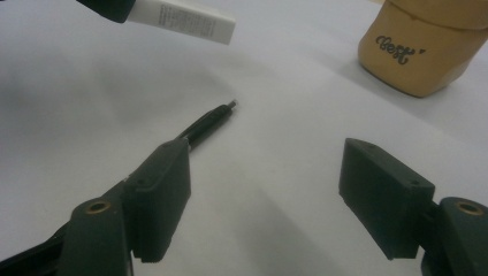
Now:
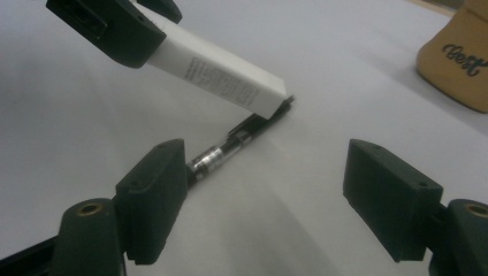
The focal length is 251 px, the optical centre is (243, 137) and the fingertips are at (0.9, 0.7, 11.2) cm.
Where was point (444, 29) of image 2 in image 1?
[375, 21]
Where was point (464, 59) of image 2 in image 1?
[394, 49]
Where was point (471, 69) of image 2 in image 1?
[401, 58]
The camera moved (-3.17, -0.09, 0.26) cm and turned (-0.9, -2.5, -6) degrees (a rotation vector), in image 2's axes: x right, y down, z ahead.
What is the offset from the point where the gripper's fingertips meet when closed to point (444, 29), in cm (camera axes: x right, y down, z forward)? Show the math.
In image 1: (375, 21)
Lens distortion: small
With the camera's turn undone = (375, 21) rotated by (0.9, 2.5, 6) degrees = (402, 29)
Shift in x = 402 - 444 = -42 px
Pixels from centre = 402 - 243 = 159 px
Depth = (focal length * move right - pixels from centre * move ahead) / shift = (251 * (-3.17) - 159 * 0.26) / (-42) = (-795.67 - 41.34) / (-42) = -837.01 / (-42) = 19.9 cm
Right of the camera ~ 16.1 cm
Down from the camera ~ -8.7 cm
Offset = (right, down, depth) - fingertips = (16.1, -8.7, 19.9) - (0.9, 0.7, 11.2) = (15.2, -9.4, 8.7) cm
Would the fingertips close on that exact spot? no
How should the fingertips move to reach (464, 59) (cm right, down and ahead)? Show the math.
In image 1: (394, 49)
Lens distortion: small
With the camera's turn undone = (394, 49) rotated by (0.9, 2.5, 6) degrees = (419, 59)
Shift in x = 419 - 464 = -45 px
Pixels from centre = 419 - 243 = 176 px
Depth = (focal length * move right - pixels from centre * move ahead) / shift = (251 * (-3.17) - 176 * 0.26) / (-45) = (-795.67 - 45.76) / (-45) = -841.43 / (-45) = 18.7 cm
Right of the camera ~ 16.6 cm
Down from the camera ~ -5.9 cm
Offset = (right, down, depth) - fingertips = (16.6, -5.9, 18.7) - (0.9, 0.7, 11.2) = (15.7, -6.6, 7.5) cm
Would the fingertips close on that exact spot? no
